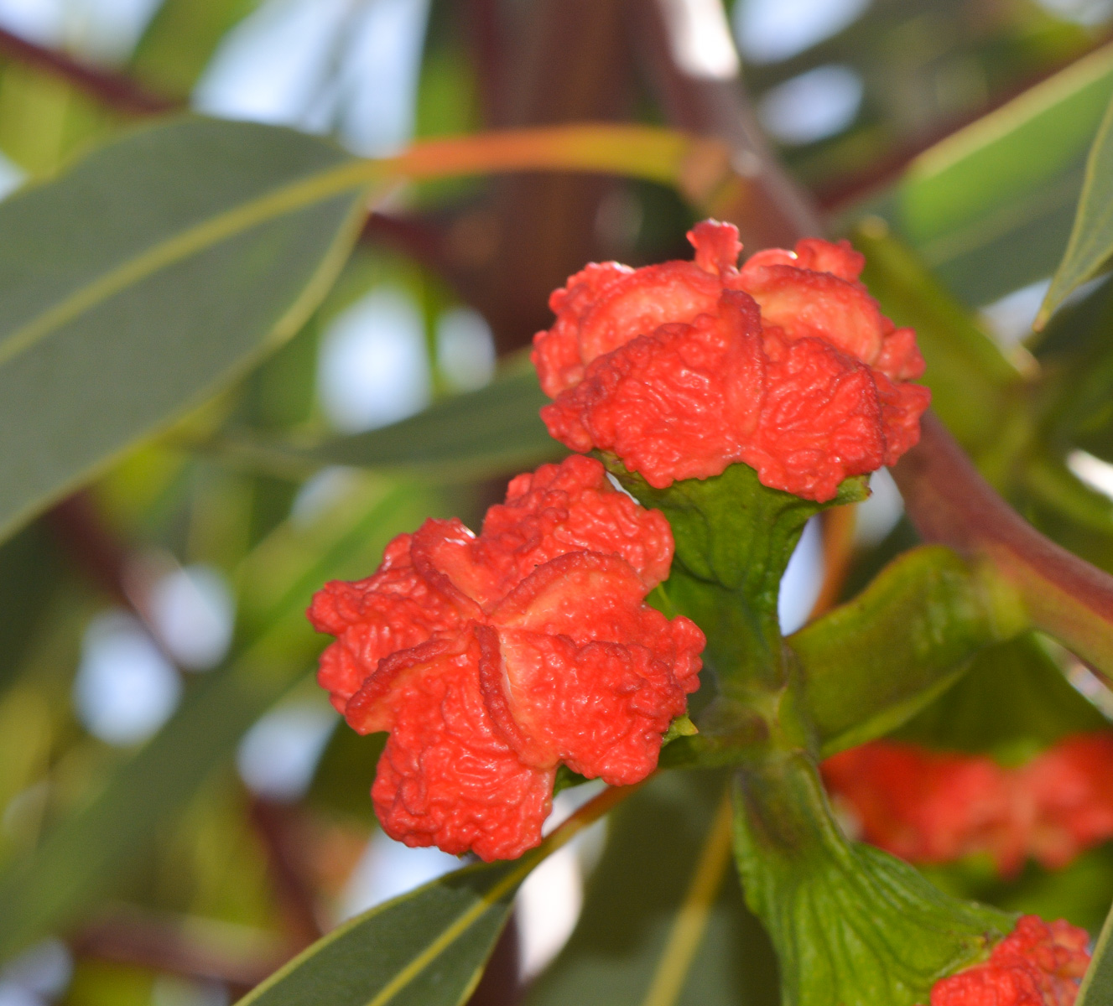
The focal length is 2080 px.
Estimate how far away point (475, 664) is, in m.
0.17
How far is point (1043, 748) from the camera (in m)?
0.23
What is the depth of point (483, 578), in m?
0.17
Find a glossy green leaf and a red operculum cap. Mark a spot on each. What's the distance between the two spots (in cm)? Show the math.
Glossy green leaf: at (426, 438), depth ≈ 26.4 cm
Red operculum cap: at (732, 367), depth ≈ 17.3 cm
Gap across the image ≈ 3.1 cm
Depth gap = 26.4 − 17.3 = 9.1 cm
Total distance = √(gap across the image² + depth gap²) = √(3.1² + 9.1²) = 9.6 cm
